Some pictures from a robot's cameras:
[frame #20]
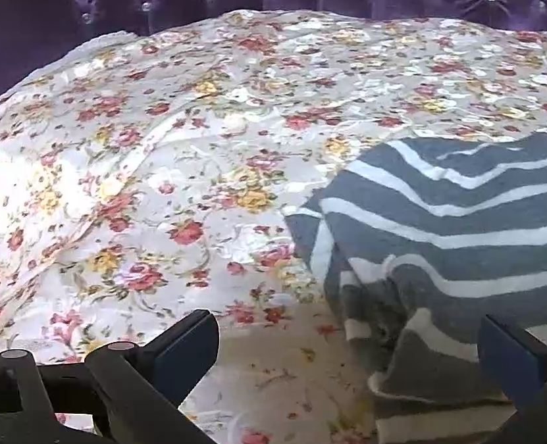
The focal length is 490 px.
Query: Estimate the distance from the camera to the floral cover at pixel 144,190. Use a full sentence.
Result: In camera coordinates, the floral cover at pixel 144,190 has a depth of 37.2 cm.
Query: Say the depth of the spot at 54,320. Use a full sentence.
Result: From the lens, the spot at 54,320 is about 26.7 cm away.
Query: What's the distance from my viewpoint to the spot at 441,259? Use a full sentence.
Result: The camera sees the spot at 441,259 at a depth of 23.6 cm.
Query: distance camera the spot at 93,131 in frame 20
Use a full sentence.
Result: The picture puts the spot at 93,131 in frame 20 at a depth of 47.3 cm.
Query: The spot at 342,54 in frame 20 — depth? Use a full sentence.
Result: Seen from the camera, the spot at 342,54 in frame 20 lies at a depth of 57.1 cm.
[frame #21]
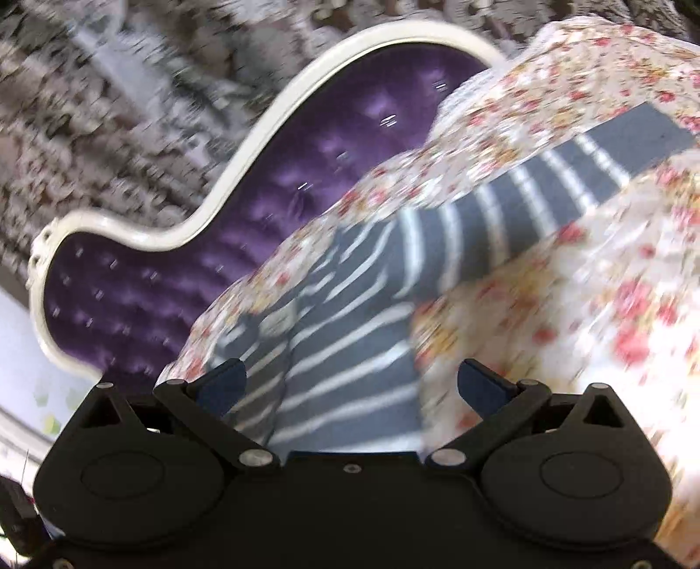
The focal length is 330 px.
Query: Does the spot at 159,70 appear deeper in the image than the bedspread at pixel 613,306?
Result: yep
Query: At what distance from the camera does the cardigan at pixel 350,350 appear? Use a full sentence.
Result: In camera coordinates, the cardigan at pixel 350,350 has a depth of 29.5 cm.
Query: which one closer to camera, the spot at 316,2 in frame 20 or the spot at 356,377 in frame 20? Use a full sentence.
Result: The spot at 316,2 in frame 20 and the spot at 356,377 in frame 20 differ in depth, and the closer of them is the spot at 356,377 in frame 20.
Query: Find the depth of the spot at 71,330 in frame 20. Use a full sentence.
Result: The distance between the lens and the spot at 71,330 in frame 20 is 26.2 cm.
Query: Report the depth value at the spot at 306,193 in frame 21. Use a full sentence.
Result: Relative to the camera, the spot at 306,193 in frame 21 sits at a depth of 53.1 cm.
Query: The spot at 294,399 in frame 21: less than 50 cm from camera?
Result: yep
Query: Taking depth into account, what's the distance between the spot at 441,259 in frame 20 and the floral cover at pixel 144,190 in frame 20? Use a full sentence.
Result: Going straight from the spot at 441,259 in frame 20 to the floral cover at pixel 144,190 in frame 20 covers 23.3 cm.
